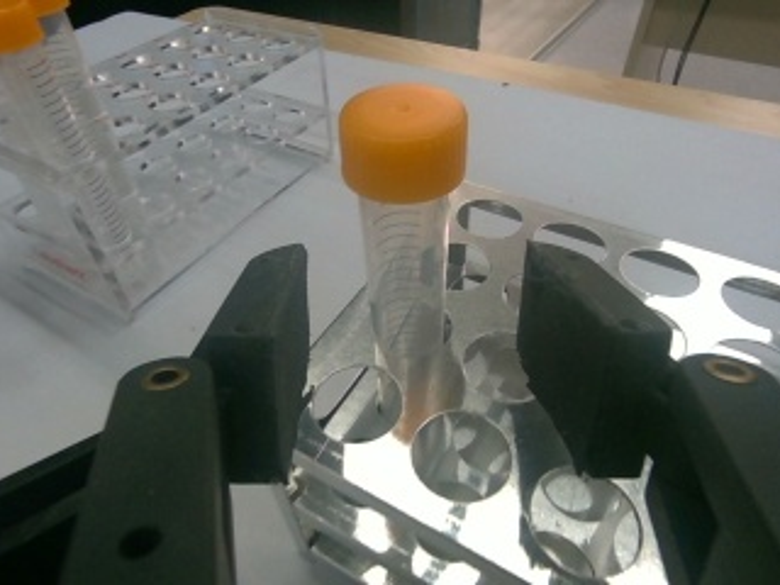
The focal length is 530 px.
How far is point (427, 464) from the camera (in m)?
0.100
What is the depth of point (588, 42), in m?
2.287
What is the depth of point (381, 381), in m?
0.113
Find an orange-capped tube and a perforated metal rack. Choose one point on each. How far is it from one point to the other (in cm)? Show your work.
Orange-capped tube: at (405, 118), depth ~ 8.2 cm
Perforated metal rack: at (454, 503), depth ~ 9.4 cm
Gap in the image plane ~ 6.5 cm
Depth gap = 9.4 - 8.2 = 1.2 cm
Straight-line distance = sqrt(gap in the image plane**2 + depth gap**2) = sqrt(6.5**2 + 1.2**2) = 6.6 cm
